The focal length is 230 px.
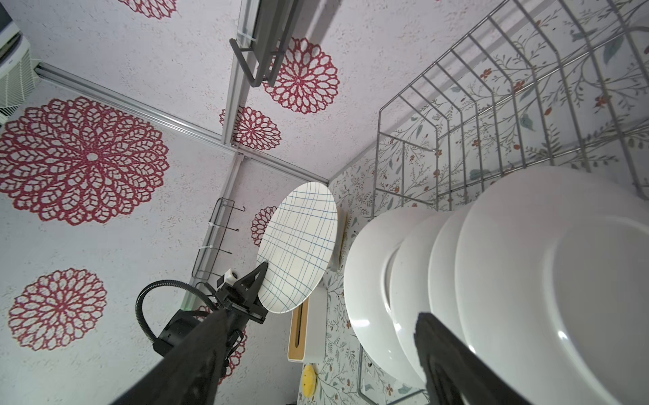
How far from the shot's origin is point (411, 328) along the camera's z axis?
0.21 m

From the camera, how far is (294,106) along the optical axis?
659mm

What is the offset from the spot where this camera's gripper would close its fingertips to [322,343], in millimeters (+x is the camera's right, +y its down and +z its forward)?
(3, 316, 513)

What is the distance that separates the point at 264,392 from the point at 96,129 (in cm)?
91.3

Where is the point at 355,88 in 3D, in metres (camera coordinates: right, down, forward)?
(0.086, -0.260, 0.579)

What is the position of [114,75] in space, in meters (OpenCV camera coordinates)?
(-0.601, -0.332, 0.653)

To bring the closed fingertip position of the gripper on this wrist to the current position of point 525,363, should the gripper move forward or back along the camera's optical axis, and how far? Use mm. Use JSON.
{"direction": "forward", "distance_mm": 36}

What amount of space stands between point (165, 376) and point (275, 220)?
1.811 ft

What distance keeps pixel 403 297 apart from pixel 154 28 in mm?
709

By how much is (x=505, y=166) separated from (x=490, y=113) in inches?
3.97

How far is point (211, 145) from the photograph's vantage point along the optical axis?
830 mm

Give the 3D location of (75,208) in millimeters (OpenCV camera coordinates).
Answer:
(-675, 29, 619)

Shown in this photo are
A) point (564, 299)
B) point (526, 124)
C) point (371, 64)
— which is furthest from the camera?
point (371, 64)

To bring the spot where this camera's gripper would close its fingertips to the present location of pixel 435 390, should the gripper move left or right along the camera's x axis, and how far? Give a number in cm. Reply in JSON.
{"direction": "right", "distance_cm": 4.1}

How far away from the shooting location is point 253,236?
0.81 m

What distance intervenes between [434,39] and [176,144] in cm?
80.7

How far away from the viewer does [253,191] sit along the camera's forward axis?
856 millimetres

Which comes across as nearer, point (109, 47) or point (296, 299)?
point (296, 299)

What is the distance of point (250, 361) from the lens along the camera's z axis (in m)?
0.70

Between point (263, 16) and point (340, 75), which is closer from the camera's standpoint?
point (263, 16)

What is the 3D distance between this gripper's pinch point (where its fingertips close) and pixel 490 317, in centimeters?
11.7

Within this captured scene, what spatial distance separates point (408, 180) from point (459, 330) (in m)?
0.37

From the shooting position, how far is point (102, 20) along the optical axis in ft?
1.70

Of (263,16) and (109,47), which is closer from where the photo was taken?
(263,16)

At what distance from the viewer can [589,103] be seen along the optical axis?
10.38 inches

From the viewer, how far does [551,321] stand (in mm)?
131

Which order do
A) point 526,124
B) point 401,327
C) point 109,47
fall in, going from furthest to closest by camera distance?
point 109,47 → point 526,124 → point 401,327
